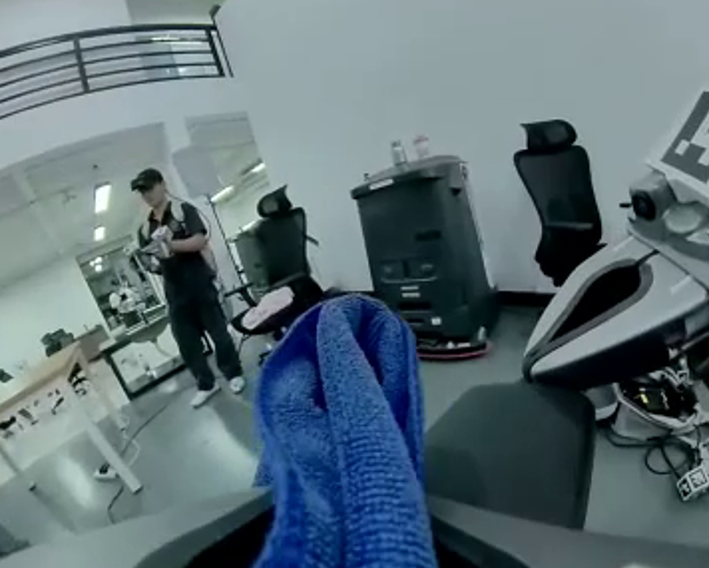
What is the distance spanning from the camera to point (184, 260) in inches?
68.57

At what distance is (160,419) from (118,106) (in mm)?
2907

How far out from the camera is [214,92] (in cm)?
291.2

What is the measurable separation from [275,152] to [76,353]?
2627 millimetres

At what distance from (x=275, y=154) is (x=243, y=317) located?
208.6cm

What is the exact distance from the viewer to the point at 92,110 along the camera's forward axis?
6.868 feet

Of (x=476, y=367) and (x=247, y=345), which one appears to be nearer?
(x=476, y=367)

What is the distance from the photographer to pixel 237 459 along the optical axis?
1.25 m

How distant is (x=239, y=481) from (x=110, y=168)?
12.590 feet

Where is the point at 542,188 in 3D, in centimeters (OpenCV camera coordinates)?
(99.4, -53.3, 149.0)

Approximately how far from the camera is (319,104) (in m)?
2.50

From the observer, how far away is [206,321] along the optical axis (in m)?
1.83

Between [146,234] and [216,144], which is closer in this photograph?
[146,234]

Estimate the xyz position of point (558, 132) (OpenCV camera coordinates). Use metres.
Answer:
(1.120, -0.869, 1.474)

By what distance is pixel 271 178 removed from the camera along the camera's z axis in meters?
3.28

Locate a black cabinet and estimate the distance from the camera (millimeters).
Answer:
[419, 254], 1563 millimeters

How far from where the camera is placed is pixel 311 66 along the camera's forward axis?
2.40 meters

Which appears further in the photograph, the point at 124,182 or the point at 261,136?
the point at 124,182
